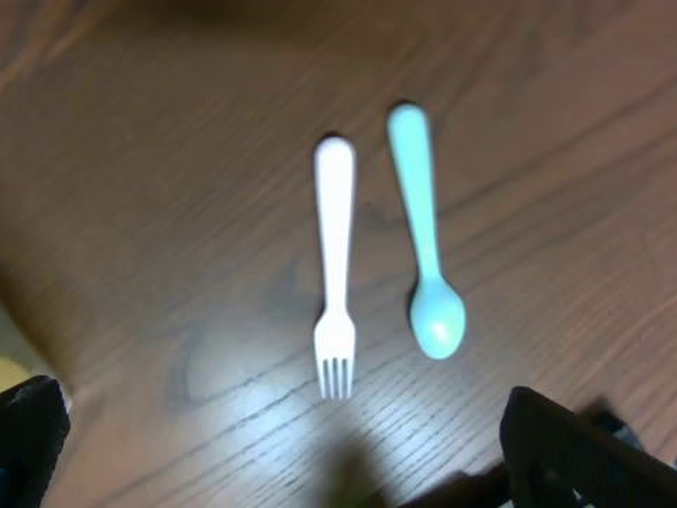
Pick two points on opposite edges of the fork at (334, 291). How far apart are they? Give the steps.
Physical span ≈ 16.6 cm
Endpoints: (334, 137), (334, 397)
Span in the image = 397 - 137 = 260 px
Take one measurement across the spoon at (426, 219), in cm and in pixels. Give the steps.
Physical span ≈ 15.6 cm
Endpoints: (413, 105), (443, 357)
Span in the image = sqrt((443 - 413)^2 + (357 - 105)^2) = 254 px
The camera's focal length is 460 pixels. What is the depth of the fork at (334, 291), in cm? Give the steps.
Distance = focal length * physical span / span in the image = 460 * 16.6 / 260 = 29.4 cm
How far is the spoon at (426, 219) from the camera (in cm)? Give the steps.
Distance = focal length * physical span / span in the image = 460 * 15.6 / 254 = 28.3 cm
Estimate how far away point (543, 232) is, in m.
0.283
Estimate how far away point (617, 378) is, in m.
0.299
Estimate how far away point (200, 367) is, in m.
0.298
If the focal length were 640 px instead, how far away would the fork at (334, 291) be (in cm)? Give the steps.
Distance = focal length * physical span / span in the image = 640 * 16.6 / 260 = 40.9 cm
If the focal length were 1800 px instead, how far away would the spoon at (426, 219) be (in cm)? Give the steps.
Distance = focal length * physical span / span in the image = 1800 * 15.6 / 254 = 110.6 cm
